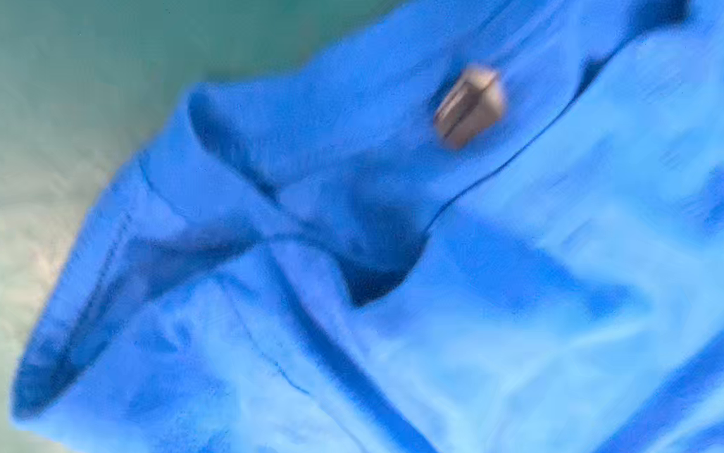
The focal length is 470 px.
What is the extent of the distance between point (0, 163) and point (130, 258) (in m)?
0.037

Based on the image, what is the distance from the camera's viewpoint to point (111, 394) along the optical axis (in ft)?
0.418

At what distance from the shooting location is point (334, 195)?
5.37 inches

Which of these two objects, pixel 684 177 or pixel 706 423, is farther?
pixel 706 423

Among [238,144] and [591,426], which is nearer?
[238,144]

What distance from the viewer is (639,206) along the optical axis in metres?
0.152

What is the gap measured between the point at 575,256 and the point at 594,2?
0.067 m

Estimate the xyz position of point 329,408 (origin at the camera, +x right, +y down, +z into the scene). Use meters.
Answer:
(-0.010, 0.052, 0.141)

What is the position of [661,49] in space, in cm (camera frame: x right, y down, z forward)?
(8.2, -4.5, 13.8)

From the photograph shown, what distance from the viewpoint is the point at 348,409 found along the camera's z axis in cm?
14.0

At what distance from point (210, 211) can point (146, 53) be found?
39 millimetres

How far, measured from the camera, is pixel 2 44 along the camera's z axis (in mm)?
108

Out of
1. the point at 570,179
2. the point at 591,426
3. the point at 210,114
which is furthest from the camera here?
the point at 591,426

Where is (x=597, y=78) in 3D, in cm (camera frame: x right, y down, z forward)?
(6.5, -3.8, 13.9)

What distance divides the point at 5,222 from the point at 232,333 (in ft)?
0.209

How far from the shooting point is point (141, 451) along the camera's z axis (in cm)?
13.1

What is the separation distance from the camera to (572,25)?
0.447 feet

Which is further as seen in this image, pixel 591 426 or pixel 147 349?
pixel 591 426

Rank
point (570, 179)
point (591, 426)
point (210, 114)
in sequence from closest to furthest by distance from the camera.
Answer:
point (210, 114) < point (570, 179) < point (591, 426)

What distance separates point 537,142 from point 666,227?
0.053 metres

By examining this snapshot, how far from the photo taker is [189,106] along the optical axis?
12.2 cm

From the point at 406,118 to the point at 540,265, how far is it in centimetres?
5.9

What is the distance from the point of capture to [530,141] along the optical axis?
0.459ft
